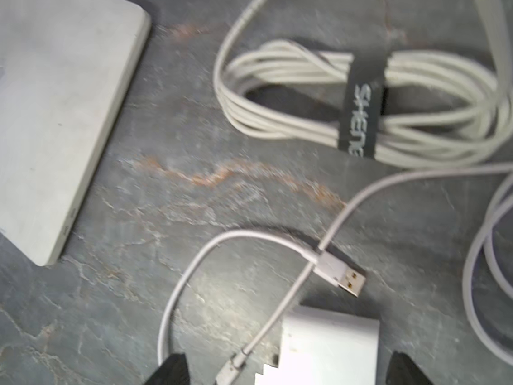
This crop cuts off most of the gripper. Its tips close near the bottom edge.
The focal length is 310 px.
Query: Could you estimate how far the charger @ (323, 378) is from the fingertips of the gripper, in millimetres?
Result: 72mm
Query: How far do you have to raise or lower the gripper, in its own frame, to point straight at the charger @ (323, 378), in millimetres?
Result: 57mm down
